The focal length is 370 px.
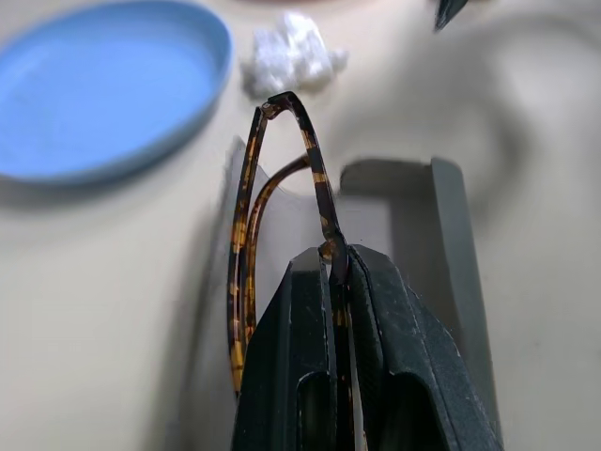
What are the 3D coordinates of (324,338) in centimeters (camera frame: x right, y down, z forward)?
(0.4, 1.9, 6.3)

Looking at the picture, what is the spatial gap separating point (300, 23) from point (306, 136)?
0.180 metres

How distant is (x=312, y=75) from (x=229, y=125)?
0.068 meters

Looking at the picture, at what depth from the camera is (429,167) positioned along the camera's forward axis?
172mm

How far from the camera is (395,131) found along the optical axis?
0.221 metres

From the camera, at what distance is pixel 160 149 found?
22.3 cm

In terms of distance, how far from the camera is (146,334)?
0.172 metres

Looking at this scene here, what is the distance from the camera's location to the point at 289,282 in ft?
0.250

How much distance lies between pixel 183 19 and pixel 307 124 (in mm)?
241

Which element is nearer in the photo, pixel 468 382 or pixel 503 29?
pixel 468 382

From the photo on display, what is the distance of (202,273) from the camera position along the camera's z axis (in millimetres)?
186

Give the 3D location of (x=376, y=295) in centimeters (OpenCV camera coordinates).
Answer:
(1.4, 1.3, 7.0)

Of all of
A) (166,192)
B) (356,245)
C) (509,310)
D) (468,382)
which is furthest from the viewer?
(166,192)

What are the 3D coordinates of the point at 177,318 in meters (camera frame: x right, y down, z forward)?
(-0.059, 0.044, 0.174)

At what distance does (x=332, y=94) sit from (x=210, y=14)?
0.386ft

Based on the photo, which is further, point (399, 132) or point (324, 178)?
point (399, 132)

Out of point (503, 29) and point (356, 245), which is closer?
point (356, 245)

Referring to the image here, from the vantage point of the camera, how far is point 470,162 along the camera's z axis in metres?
0.201

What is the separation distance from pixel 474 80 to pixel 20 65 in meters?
0.342

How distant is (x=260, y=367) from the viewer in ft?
0.202

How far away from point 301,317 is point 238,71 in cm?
24.2

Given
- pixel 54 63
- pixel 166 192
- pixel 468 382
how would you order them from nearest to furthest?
pixel 468 382 → pixel 166 192 → pixel 54 63

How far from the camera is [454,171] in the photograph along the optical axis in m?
0.169
